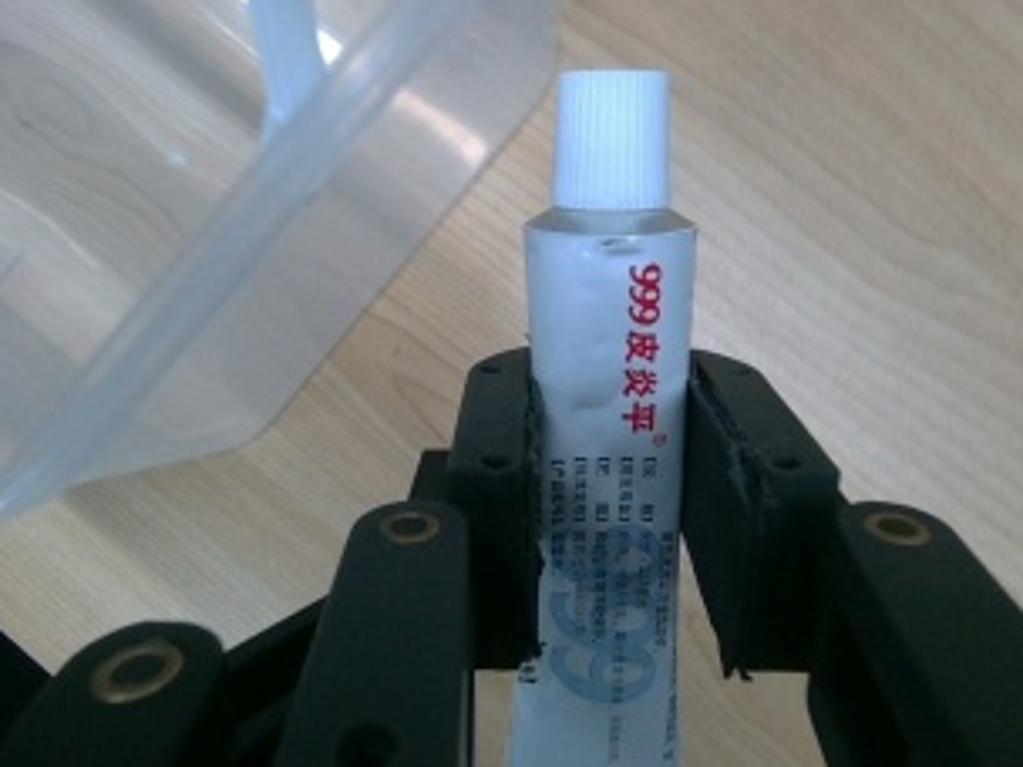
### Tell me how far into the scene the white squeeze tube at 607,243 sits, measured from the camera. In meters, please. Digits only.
0.09

